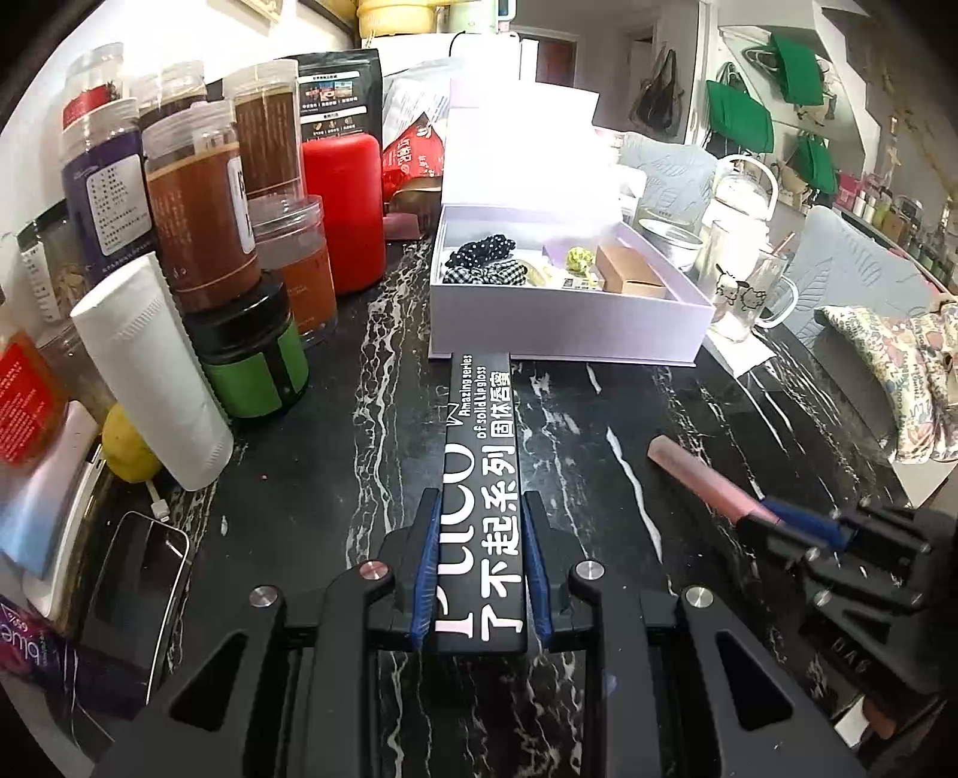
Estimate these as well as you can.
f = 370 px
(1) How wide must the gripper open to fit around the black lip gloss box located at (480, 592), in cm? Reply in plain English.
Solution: The real-world width of the black lip gloss box located at (480, 592) is close to 2.4 centimetres.
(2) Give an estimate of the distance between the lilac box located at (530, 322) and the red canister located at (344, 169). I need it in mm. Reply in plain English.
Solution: The Euclidean distance from the lilac box located at (530, 322) to the red canister located at (344, 169) measures 205 millimetres.
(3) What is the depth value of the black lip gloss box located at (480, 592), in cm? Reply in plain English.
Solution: The black lip gloss box located at (480, 592) is at a depth of 9.3 centimetres.
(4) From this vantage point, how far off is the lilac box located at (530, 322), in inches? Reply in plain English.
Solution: Along the camera's viewing axis, the lilac box located at (530, 322) is 9.7 inches out.
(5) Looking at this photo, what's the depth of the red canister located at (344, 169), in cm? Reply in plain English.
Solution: Looking through the camera, the red canister located at (344, 169) is about 24.8 centimetres away.
